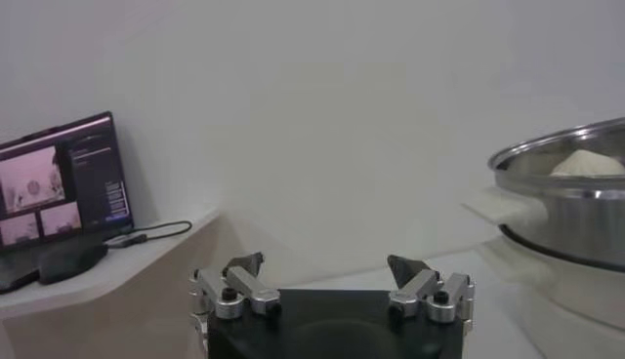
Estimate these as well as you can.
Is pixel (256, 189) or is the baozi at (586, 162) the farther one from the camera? Pixel (256, 189)
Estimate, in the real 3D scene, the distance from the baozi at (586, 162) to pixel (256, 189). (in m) Roughly 0.536 meters
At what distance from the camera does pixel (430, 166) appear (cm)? Roughly 62.1 centimeters
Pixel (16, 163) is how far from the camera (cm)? Roughly 72.0 centimeters
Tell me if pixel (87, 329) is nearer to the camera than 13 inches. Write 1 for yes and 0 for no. 0
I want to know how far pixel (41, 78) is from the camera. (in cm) Roughly 71.2 centimeters
